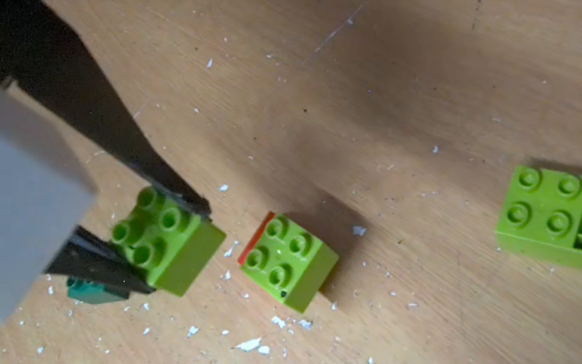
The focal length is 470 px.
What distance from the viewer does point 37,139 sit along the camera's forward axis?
0.087 m

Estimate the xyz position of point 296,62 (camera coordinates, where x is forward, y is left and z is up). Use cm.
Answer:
(32.9, -0.7, 7.2)

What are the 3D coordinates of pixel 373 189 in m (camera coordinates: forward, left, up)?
(0.254, -0.046, -0.005)

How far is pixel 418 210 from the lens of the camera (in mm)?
234

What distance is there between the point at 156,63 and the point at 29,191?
34.8 centimetres

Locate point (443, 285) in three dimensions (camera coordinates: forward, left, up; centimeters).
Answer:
(21.0, -7.3, -4.6)

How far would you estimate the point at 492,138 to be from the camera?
0.231m

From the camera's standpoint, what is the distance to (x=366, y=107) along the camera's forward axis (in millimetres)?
281

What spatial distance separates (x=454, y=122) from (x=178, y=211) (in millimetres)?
148

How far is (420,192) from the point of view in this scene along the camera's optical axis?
0.238 m

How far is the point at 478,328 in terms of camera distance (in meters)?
0.193

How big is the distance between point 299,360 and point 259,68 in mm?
196

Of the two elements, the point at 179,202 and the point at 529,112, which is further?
the point at 529,112

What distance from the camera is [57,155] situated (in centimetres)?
8.8

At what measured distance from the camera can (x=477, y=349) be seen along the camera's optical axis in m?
0.189

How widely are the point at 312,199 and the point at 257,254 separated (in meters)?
0.061

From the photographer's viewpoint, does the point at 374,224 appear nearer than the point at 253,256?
No

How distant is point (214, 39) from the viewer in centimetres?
38.8

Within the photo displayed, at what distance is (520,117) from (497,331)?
102mm

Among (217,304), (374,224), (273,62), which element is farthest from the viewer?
(273,62)

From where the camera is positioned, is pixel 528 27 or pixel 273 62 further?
pixel 273 62

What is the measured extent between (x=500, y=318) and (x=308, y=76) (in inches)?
7.51

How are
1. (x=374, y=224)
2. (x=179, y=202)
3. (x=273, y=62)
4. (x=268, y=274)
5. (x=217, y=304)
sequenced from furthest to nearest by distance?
(x=273, y=62) → (x=217, y=304) → (x=374, y=224) → (x=268, y=274) → (x=179, y=202)
